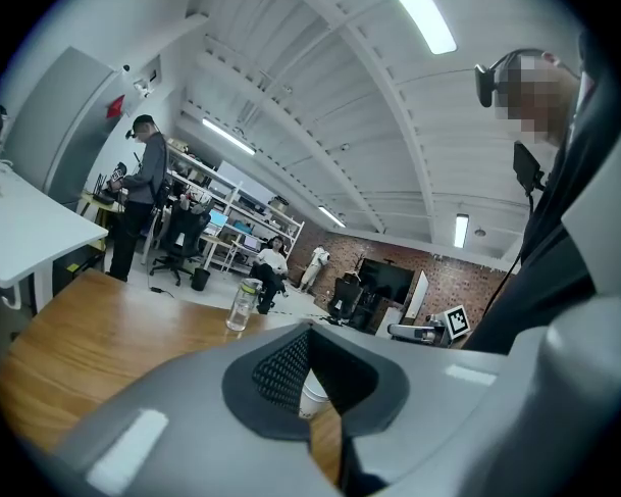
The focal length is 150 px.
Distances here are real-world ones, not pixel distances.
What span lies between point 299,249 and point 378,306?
353.7 centimetres

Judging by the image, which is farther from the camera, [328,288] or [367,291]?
[328,288]

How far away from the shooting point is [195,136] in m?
2.50

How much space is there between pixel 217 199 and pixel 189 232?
138.8cm

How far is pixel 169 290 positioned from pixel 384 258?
438.8cm

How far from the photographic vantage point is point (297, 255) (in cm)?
583.8

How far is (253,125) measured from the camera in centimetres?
238.2

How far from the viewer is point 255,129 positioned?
2.49 m

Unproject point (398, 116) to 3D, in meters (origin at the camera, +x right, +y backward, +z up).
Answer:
(0.889, -1.144, 1.325)

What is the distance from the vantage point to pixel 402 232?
392.2 cm

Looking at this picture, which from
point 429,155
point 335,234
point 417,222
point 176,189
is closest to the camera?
point 429,155

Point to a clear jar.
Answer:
(242, 305)

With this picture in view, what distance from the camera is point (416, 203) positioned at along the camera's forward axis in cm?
260.9

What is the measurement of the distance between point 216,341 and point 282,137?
3.20m

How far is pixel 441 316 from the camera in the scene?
283mm

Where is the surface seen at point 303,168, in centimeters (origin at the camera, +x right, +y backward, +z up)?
(-16.2, -332.1, 184.4)

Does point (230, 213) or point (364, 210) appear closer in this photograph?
point (364, 210)

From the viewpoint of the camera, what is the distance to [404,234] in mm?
3853
